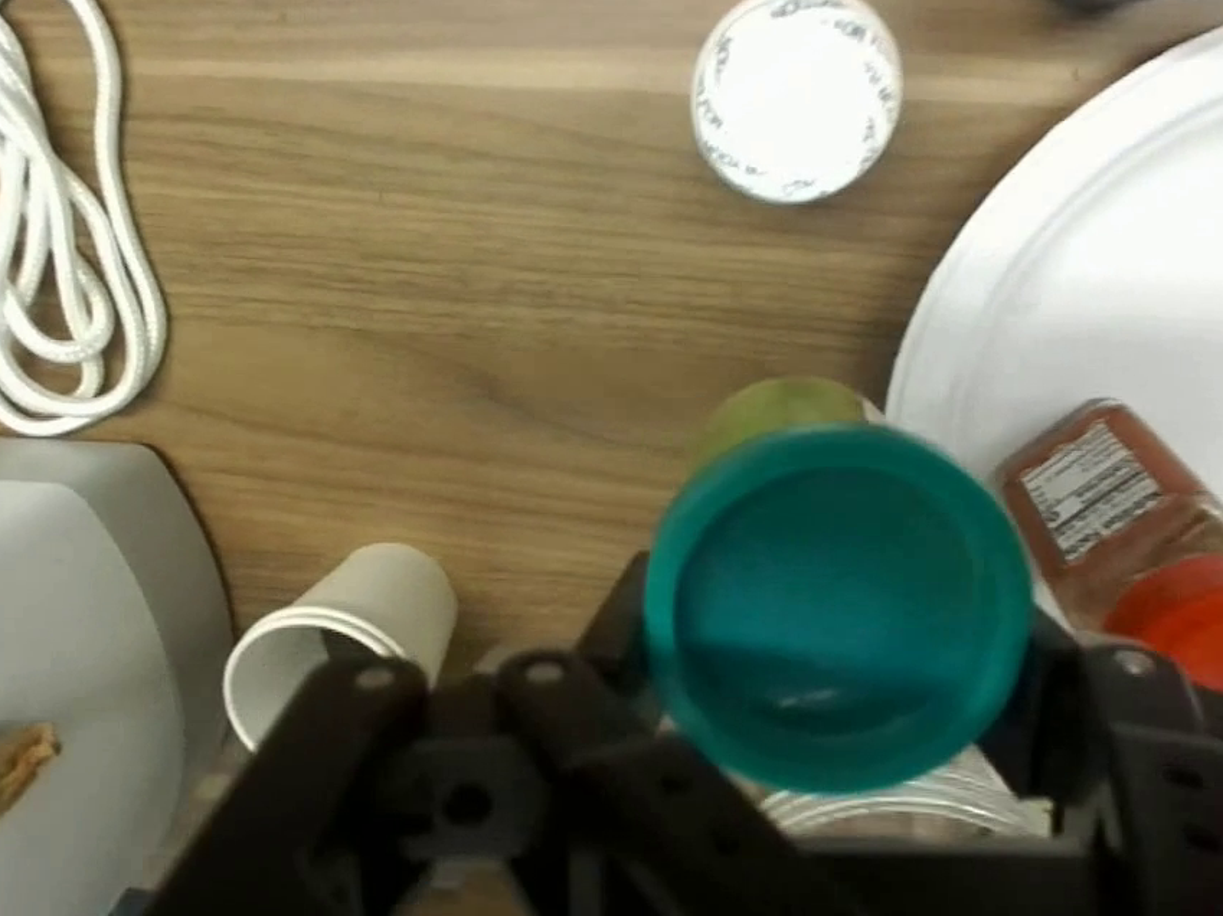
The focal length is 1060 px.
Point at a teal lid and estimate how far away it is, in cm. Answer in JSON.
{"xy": [837, 608], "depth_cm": 14.9}
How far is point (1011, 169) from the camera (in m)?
0.288
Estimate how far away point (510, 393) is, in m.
0.335
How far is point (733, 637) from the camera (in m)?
0.151
